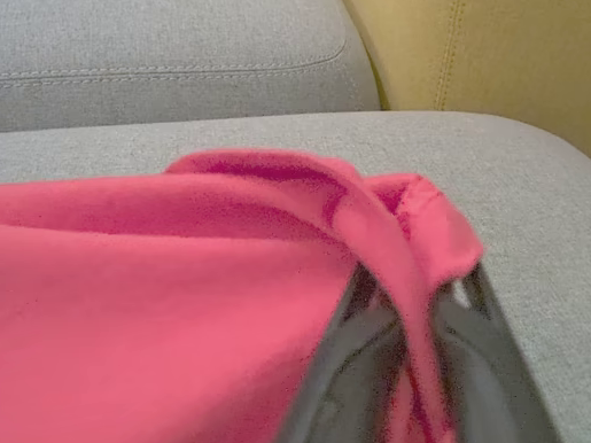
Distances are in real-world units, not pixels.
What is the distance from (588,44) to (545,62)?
0.039 metres

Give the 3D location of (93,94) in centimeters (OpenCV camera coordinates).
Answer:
(-15.1, -9.8, 46.5)

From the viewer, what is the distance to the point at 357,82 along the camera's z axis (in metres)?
0.517

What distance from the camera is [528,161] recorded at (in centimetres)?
34.3

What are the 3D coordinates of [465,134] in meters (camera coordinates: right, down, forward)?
(0.113, -0.058, 0.365)

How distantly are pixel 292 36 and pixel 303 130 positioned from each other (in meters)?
0.177

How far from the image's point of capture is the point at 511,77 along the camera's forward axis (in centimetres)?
45.5

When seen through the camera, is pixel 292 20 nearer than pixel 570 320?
No

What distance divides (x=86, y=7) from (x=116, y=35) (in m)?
0.040

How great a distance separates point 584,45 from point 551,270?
0.899 ft

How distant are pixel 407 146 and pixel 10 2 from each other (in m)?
0.347

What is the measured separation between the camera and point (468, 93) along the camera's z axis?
0.471 m

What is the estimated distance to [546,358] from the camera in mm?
221

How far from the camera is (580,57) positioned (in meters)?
0.445

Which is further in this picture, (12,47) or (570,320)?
(12,47)

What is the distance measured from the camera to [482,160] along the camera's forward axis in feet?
1.113

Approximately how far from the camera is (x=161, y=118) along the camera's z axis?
478 mm

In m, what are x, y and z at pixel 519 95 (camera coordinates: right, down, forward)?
(0.195, -0.110, 0.467)

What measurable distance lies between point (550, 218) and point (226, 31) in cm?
31.9

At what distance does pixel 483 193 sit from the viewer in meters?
0.308
